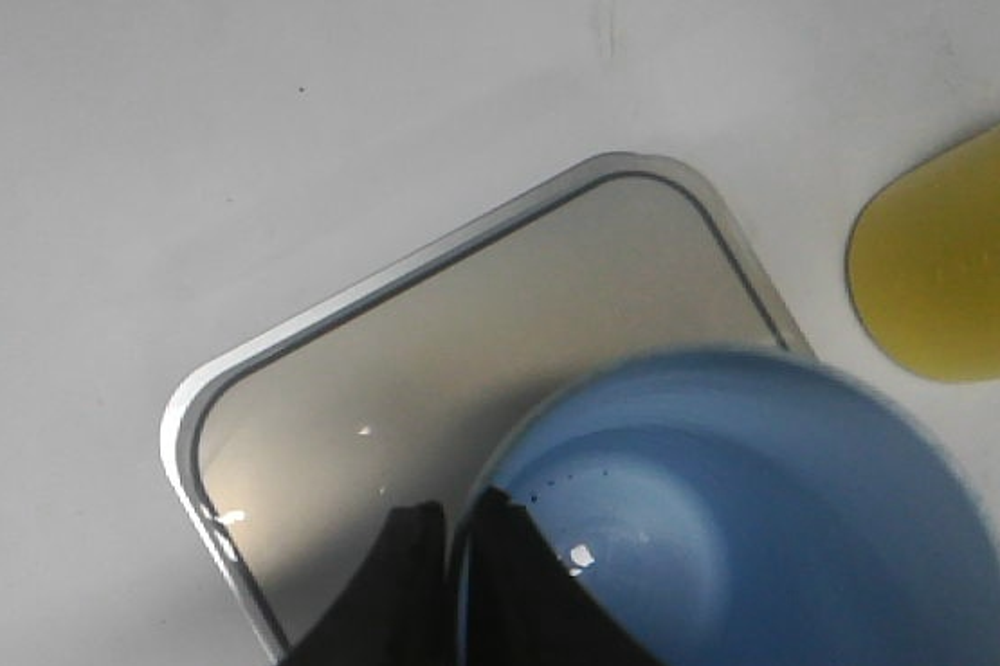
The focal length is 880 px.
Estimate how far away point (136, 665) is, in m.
0.214
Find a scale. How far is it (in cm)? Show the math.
Pixel: (417, 386)
Opposite edges: (200, 536), (740, 227)
Size in pixels = √((740 - 200)² + (536 - 227)²) = 622 px
Real size ≈ 14.0 cm
Distance = focal length × real size / size in pixels = 880 × 14.0 / 622 = 19.8 cm
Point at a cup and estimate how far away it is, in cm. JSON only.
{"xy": [761, 566], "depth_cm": 18.1}
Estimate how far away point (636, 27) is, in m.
0.252
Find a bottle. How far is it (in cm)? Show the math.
Pixel: (945, 260)
Opposite edges: (937, 153), (937, 380)
Size in pixels = 380 - 153 = 227 px
Real size ≈ 6.0 cm
Distance = focal length × real size / size in pixels = 880 × 6.0 / 227 = 23.3 cm
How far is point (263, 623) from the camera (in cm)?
18.4
